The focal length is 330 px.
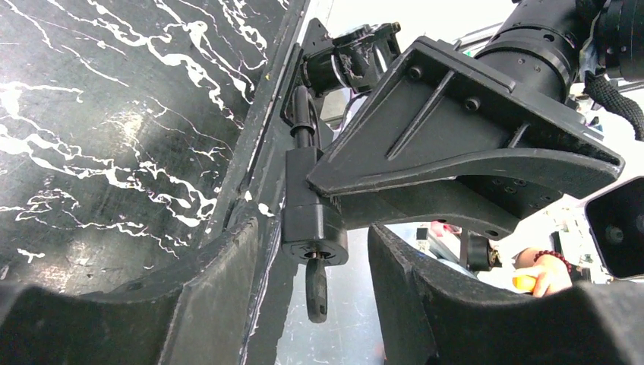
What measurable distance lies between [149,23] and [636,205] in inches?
15.55

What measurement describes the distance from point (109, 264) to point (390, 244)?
26.8 cm

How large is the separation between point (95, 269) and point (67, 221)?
0.148 feet

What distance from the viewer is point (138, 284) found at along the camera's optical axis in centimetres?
7.5

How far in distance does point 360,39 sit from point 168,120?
0.249 metres

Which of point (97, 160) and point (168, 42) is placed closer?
point (97, 160)

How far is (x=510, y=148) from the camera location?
0.437ft

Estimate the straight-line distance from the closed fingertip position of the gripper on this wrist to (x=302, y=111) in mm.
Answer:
62

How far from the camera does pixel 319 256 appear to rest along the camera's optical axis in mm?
150

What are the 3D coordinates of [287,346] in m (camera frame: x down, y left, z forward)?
(0.211, 0.038, 0.429)

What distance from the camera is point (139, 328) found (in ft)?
0.165

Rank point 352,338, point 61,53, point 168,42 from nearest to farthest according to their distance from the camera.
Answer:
point 61,53
point 168,42
point 352,338

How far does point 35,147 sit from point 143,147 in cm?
8.0

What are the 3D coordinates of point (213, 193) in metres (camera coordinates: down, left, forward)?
(0.009, 0.113, 0.363)

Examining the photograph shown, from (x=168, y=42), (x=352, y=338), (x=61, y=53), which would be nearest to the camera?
(x=61, y=53)

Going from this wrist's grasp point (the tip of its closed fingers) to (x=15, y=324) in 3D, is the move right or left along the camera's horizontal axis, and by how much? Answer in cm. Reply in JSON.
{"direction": "left", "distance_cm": 2.8}

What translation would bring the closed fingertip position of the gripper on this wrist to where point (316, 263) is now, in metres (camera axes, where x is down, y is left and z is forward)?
(0.018, -0.002, 0.000)

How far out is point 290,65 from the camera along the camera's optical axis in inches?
18.88

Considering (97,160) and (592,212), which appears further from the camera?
(97,160)

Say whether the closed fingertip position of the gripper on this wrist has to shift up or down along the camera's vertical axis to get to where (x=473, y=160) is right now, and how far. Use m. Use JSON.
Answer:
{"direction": "up", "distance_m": 0.028}

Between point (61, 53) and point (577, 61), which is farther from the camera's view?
point (61, 53)

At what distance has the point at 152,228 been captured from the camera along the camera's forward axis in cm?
30.9

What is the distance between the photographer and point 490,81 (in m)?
0.139

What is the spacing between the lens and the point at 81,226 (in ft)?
0.866

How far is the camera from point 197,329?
7.3 centimetres

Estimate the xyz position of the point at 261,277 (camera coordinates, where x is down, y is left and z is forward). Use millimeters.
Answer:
(113, 67, 407)

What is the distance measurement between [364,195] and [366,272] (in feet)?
1.424
